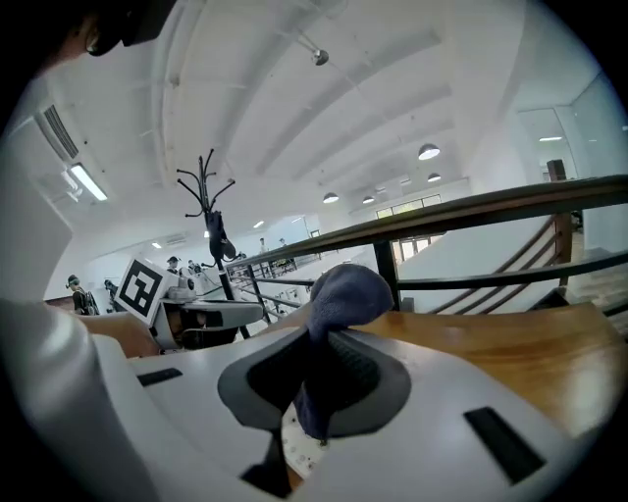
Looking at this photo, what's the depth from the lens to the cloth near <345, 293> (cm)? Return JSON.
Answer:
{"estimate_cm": 10.9}
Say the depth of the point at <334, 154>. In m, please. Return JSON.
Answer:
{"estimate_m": 4.631}
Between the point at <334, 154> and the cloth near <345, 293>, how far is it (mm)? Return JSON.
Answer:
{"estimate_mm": 5809}
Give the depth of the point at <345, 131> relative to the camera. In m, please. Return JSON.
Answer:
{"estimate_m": 3.706}
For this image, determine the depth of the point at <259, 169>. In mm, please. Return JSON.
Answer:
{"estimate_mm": 4419}
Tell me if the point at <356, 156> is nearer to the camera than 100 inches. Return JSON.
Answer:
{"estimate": false}
